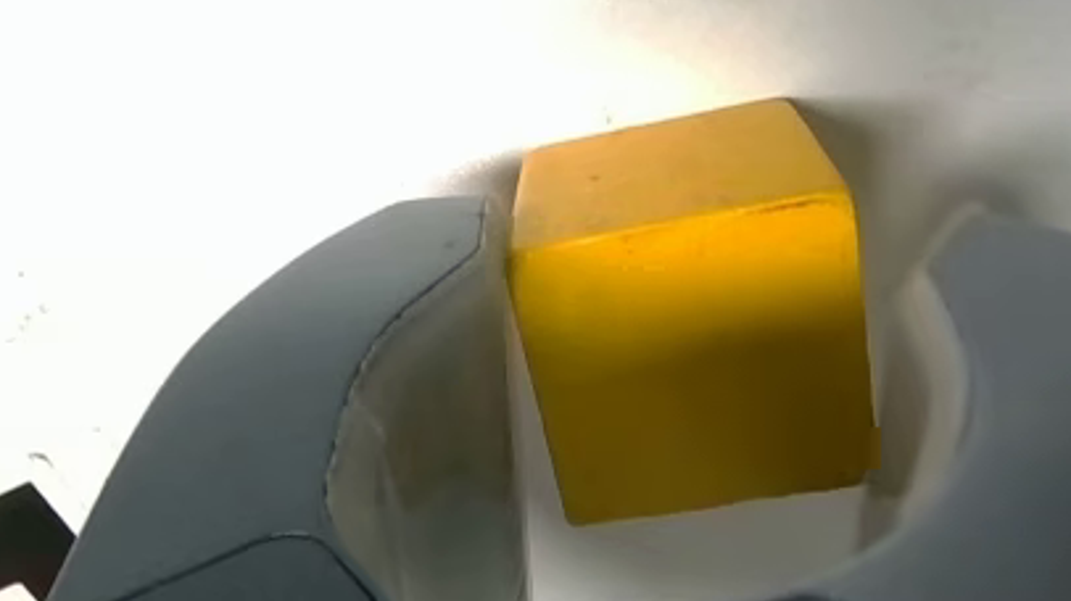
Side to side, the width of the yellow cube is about 3.8 cm.
